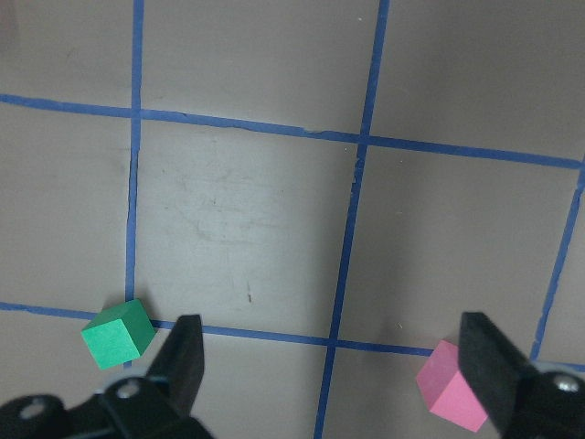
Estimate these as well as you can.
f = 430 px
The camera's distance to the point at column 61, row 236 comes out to 47.4 cm.
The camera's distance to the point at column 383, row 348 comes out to 50.3 cm.
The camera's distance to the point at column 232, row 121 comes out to 44.5 cm.
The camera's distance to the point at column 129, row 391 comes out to 9.8 cm.
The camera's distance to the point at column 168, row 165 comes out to 45.6 cm.
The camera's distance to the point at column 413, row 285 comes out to 48.5 cm.
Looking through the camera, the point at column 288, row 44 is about 42.7 cm away.
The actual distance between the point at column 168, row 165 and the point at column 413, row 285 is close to 30.1 cm.
